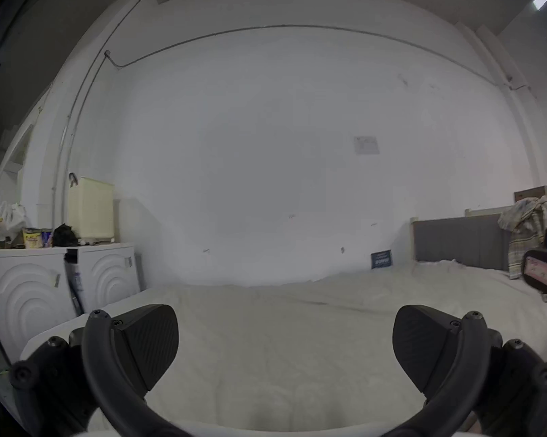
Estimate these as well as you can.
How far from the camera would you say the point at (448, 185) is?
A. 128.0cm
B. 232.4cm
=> A.
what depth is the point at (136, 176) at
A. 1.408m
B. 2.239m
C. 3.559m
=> A.
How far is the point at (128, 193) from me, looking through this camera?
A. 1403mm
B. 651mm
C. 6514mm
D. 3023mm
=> A.
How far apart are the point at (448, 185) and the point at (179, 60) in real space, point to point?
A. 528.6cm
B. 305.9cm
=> B.
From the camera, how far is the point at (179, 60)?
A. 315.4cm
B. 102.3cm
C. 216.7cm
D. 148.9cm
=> D.
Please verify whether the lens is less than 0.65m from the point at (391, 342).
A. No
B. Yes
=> B.
